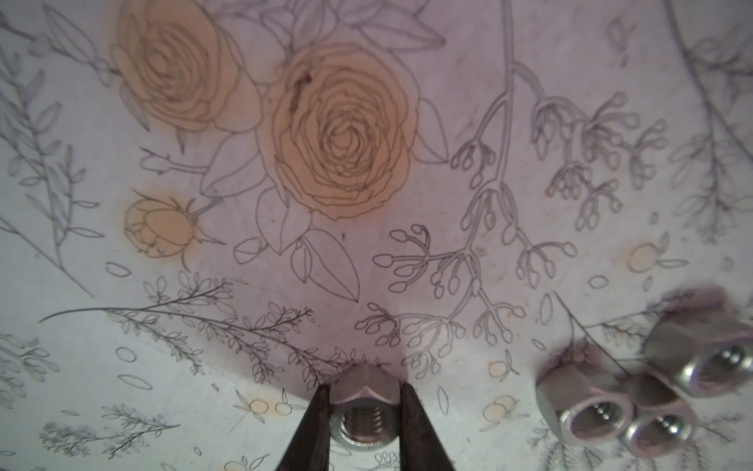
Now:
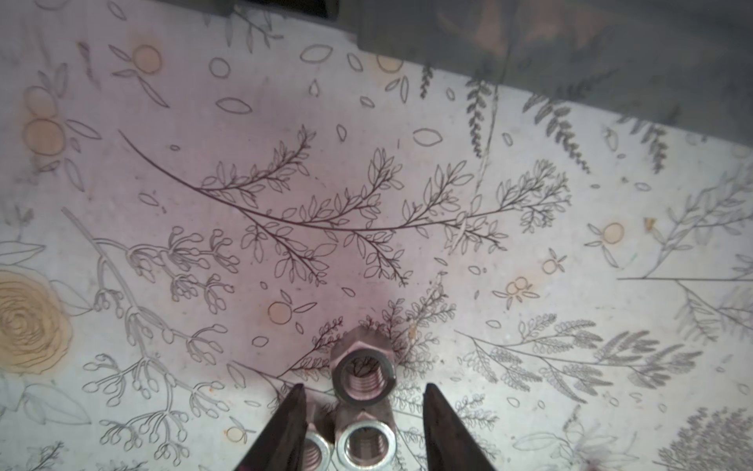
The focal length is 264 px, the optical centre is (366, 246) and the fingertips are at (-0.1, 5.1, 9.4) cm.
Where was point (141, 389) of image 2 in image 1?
[438, 284]
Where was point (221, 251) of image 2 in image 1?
[645, 153]
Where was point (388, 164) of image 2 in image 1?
out of view
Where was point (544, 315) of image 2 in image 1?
out of view
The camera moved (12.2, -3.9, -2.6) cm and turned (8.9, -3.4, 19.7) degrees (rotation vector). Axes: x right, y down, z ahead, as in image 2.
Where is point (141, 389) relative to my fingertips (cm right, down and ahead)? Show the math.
In image 1: (438, 284)
Lens distortion: small
Without the rotation = (438, 284) rotated by (-8.9, 3.4, -19.7) degrees = (473, 296)
Parallax in x = 473 - 141 = 332 px
Pixels from centre = 473 - 366 = 107 px
Depth = (focal length * move right - pixels from centre * move ahead) / parallax = (264 * 12.2 - 107 * (-2.6)) / 332 = (3220.8 - (-278.2)) / 332 = 3499 / 332 = 10.5 cm
Right of the camera ~ -8.9 cm
Down from the camera ~ 5.3 cm
Offset = (right, down, depth) - fingertips = (-8.9, 5.3, 10.5) - (-0.1, 5.1, 9.4) = (-8.8, 0.2, 1.1) cm
Between the fingers? no
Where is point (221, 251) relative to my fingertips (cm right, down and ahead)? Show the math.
In image 1: (645, 153)
Lens distortion: small
Without the rotation = (645, 153) rotated by (-8.9, 3.4, -19.7) degrees = (617, 103)
Parallax in x = 617 - 221 = 396 px
Pixels from centre = 617 - 366 = 251 px
Depth = (focal length * move right - pixels from centre * move ahead) / parallax = (264 * 12.2 - 251 * (-2.6)) / 396 = (3220.8 - (-652.6)) / 396 = 3873.4 / 396 = 9.8 cm
Right of the camera = (x - centre x) * depth / focal length = (221 - 366) * 9.8 / 264 = -5.4 cm
Down from the camera = (y - centre y) * depth / focal length = (251 - 246) * 9.8 / 264 = 0.2 cm
Offset = (right, down, depth) - fingertips = (-5.4, 0.2, 9.8) - (-0.1, 5.1, 9.4) = (-5.3, -4.9, 0.4) cm
Between the fingers? no
